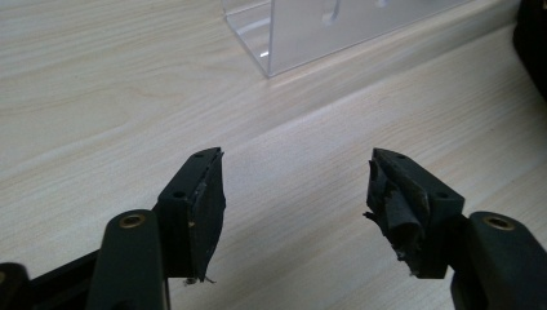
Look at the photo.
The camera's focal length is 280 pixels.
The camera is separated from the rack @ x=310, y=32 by 16 centimeters.
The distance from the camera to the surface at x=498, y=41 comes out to 20 centimeters.
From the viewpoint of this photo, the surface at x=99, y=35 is 18 centimeters away.
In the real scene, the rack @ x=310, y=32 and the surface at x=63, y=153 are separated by 15 centimeters, point to point.
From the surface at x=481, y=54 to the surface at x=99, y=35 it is 26 centimeters.
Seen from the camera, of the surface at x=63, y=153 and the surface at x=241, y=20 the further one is the surface at x=241, y=20.
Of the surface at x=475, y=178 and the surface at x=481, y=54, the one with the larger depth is the surface at x=481, y=54.
